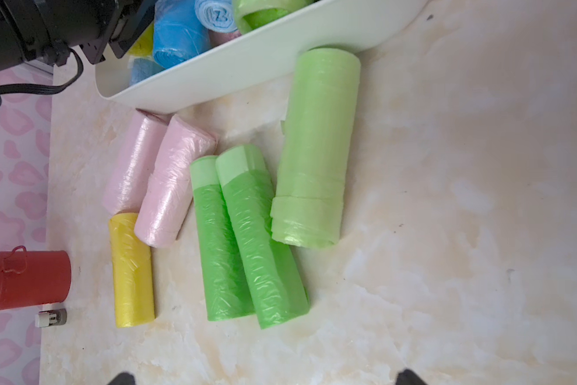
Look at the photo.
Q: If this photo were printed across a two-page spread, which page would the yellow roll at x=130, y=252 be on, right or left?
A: Left
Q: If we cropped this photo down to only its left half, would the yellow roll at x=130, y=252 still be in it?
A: Yes
